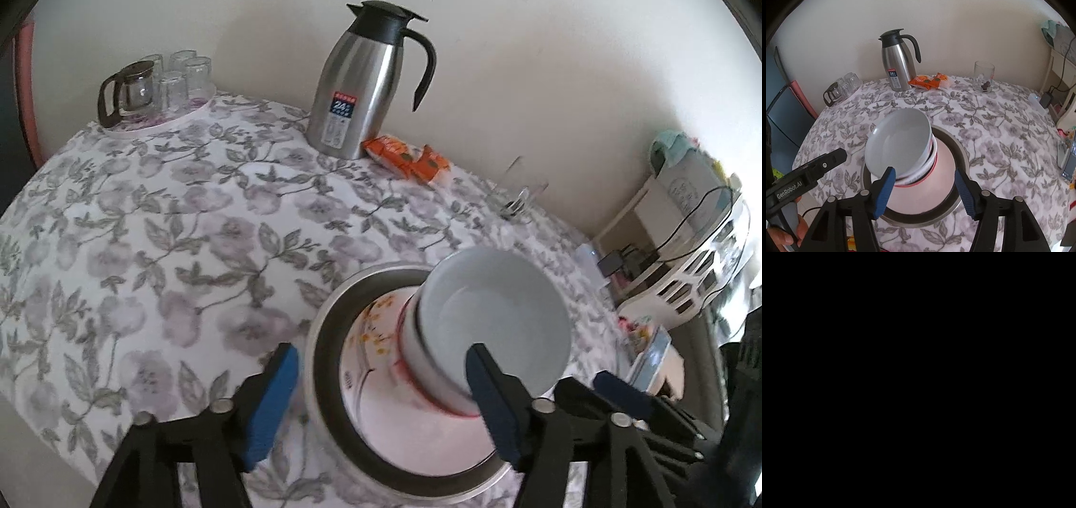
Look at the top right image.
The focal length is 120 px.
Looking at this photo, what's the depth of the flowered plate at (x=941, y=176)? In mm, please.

Close to 215 millimetres.

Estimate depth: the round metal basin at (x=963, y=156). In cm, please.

The depth is 22.8 centimetres.

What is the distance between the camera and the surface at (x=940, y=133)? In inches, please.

I'd estimate 10.8 inches.

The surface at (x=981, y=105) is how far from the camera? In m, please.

Depth: 0.390 metres.

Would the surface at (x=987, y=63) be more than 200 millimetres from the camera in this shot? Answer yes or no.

Yes.

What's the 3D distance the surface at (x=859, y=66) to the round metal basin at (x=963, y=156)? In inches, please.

The distance is about 30.5 inches.

